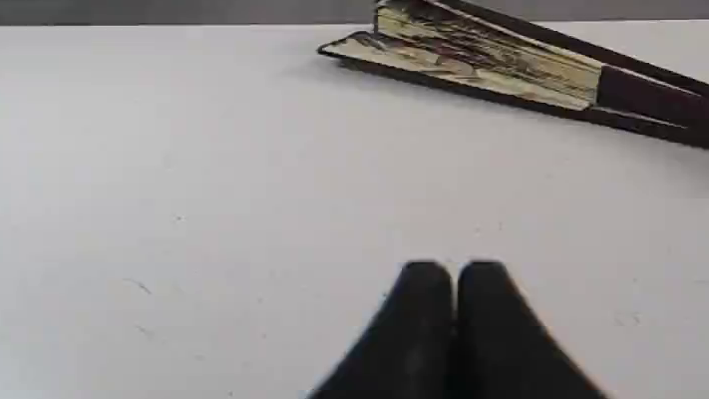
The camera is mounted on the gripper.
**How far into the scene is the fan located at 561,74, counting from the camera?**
Around 57.2 cm.

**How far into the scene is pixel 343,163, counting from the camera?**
Around 53.6 cm.

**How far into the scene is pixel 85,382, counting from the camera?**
Around 41.4 cm.

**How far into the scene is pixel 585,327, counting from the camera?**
Around 40.3 cm.

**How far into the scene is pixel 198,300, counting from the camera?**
Around 44.9 cm.

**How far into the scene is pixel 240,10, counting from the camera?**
Around 149.6 cm.

